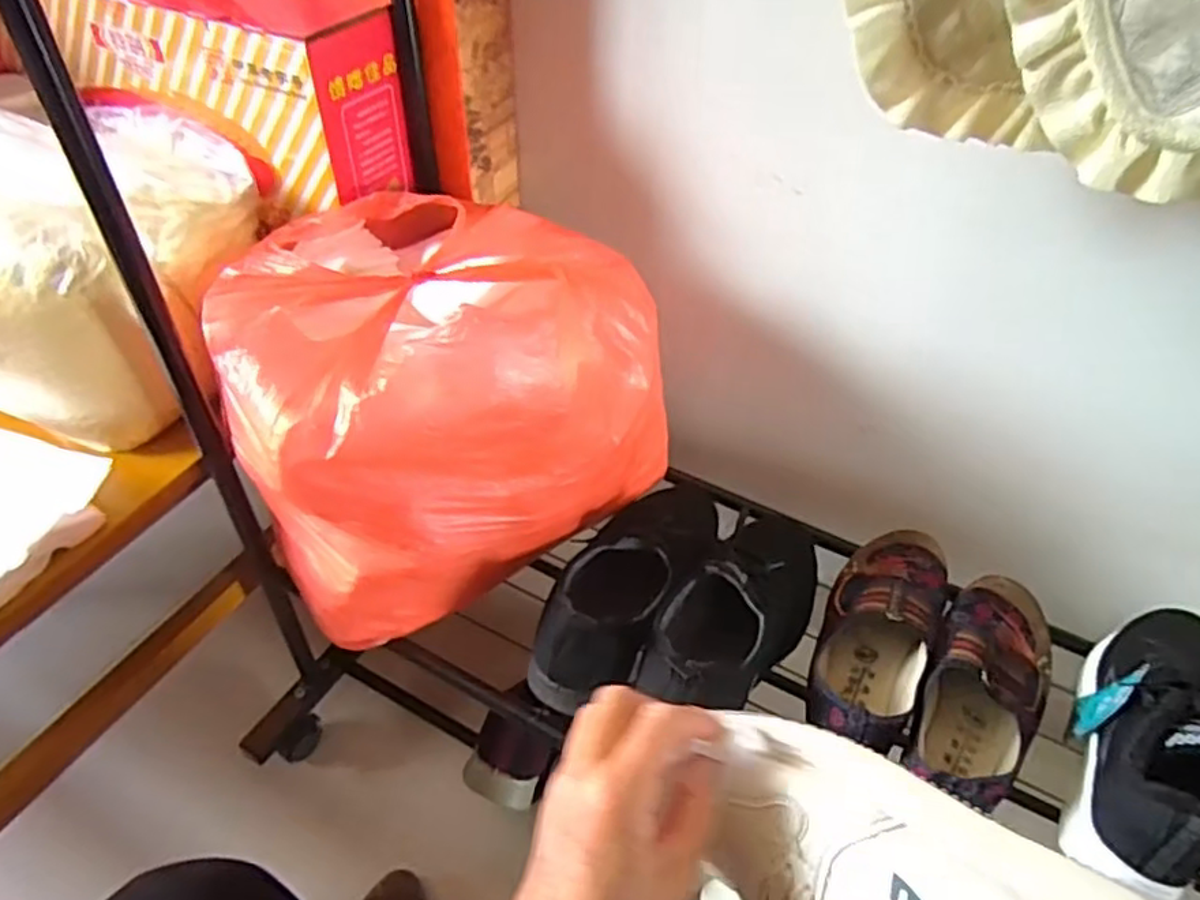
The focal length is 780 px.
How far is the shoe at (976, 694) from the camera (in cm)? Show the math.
Edge pixels: (1022, 585), (950, 795)
True size parallel to the image plane ≈ 17.3 cm
Size in the image = √((1022 - 950)² + (795 - 585)²) = 222 px
Distance from the camera = focal length · true size / size in the image = 780 · 17.3 / 222 = 60.8 cm
